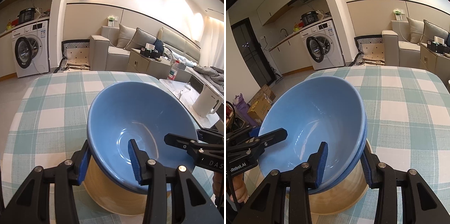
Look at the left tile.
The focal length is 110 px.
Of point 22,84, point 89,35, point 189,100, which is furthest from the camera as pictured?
point 89,35

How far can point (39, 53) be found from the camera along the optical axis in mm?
1060

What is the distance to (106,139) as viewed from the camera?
14.6cm

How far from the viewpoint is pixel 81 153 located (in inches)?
3.44

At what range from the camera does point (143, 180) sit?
0.204 feet

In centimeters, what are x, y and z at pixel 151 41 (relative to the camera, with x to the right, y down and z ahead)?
(65.3, -116.1, 136.4)

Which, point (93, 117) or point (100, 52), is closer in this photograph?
point (93, 117)

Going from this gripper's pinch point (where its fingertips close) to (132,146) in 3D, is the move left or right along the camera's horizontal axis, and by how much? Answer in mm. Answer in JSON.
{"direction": "right", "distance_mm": 23}

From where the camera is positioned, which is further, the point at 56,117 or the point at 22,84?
the point at 22,84

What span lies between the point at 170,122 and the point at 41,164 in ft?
0.89

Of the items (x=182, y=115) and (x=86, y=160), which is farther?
(x=182, y=115)

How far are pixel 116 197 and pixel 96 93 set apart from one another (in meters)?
0.32

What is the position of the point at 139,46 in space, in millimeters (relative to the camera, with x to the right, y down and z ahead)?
(427, -1040, 1399)

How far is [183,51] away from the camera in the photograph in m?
2.00

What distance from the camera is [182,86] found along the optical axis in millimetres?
891

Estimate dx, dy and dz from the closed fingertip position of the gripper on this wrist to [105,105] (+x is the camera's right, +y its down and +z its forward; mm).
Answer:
(-7, -47, 23)

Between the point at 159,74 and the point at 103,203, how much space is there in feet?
3.41

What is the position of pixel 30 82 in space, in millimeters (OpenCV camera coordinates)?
(-1137, -421, 1118)

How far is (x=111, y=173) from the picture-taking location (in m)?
0.08

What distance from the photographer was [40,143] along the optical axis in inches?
7.92

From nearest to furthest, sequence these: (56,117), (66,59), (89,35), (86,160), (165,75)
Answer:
1. (86,160)
2. (56,117)
3. (165,75)
4. (89,35)
5. (66,59)

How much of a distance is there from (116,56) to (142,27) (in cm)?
120.2

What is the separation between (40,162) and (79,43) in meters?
2.03

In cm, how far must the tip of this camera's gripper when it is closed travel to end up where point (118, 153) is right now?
3.5

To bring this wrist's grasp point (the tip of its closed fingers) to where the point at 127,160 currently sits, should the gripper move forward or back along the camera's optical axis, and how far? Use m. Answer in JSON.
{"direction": "forward", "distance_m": 0.020}

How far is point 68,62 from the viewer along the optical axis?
169.1 cm

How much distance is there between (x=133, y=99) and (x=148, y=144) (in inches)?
3.43
